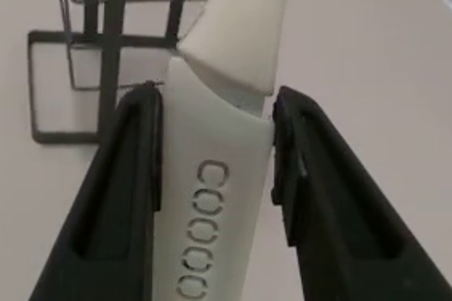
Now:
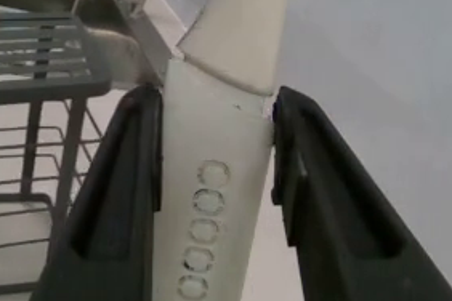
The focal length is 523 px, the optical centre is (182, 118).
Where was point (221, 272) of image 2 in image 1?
moved
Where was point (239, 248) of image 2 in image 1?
moved
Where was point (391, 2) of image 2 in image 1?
out of view
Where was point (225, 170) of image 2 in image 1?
moved
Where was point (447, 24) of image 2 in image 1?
out of view
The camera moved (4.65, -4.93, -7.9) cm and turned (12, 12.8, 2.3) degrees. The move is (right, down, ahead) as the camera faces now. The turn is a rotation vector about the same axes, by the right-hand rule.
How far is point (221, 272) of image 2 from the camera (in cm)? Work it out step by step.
In image 1: it moved, so can't triangulate
Depth ≈ 12.4 cm
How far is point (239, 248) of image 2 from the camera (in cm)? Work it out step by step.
In image 1: it moved, so can't triangulate
Depth ≈ 12.3 cm
